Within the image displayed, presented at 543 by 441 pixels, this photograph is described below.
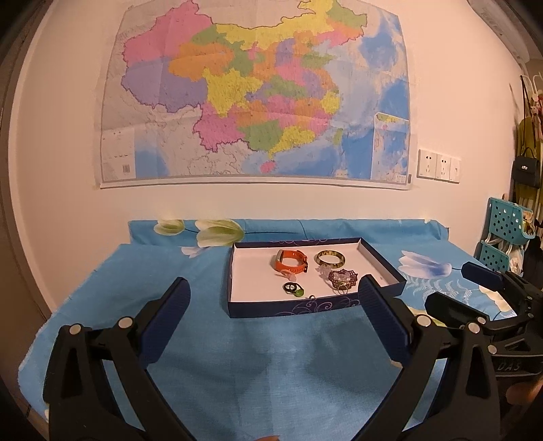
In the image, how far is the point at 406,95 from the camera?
442 millimetres

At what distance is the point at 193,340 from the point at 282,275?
0.660 feet

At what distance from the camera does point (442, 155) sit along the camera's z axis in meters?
0.503

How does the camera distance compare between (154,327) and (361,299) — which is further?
(361,299)

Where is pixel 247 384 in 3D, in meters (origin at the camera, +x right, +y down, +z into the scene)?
(-0.028, 0.178, 0.171)

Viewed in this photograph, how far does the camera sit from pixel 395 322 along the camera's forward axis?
0.067 meters

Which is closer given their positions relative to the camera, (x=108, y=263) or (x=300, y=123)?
(x=108, y=263)

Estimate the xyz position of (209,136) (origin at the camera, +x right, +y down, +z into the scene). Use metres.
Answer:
(-0.152, -0.196, 0.455)

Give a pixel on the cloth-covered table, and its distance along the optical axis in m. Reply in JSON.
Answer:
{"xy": [271, 356], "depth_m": 0.212}

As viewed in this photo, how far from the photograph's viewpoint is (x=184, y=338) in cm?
22.2

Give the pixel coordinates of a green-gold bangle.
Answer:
(330, 257)

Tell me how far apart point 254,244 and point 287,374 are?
0.285 metres

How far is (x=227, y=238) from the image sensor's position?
20.18 inches

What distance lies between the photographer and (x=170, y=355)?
192mm

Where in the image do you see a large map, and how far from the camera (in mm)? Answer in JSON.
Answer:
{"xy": [254, 98], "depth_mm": 431}

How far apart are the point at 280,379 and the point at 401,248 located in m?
0.447

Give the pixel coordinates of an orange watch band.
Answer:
[290,261]

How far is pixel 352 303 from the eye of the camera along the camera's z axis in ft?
0.950

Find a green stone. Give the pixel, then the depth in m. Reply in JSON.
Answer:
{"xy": [293, 288], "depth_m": 0.338}

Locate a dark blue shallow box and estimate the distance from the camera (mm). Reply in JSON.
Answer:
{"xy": [292, 309], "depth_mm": 275}

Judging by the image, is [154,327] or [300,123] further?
[300,123]

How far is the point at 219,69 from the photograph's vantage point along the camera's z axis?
1.308ft

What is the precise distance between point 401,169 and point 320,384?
573 mm
